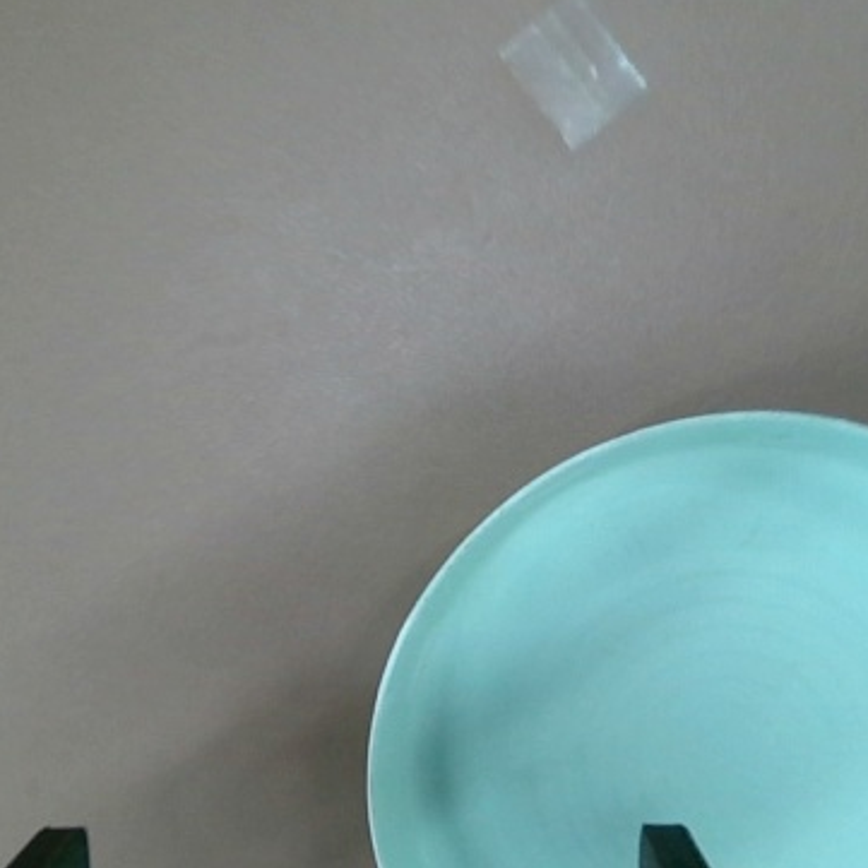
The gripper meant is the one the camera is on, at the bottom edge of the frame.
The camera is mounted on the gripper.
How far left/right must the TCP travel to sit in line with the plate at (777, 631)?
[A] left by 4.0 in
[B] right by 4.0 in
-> B
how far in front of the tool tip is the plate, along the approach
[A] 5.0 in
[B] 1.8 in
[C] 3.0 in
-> C
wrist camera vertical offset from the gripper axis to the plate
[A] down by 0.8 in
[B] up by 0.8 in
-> B
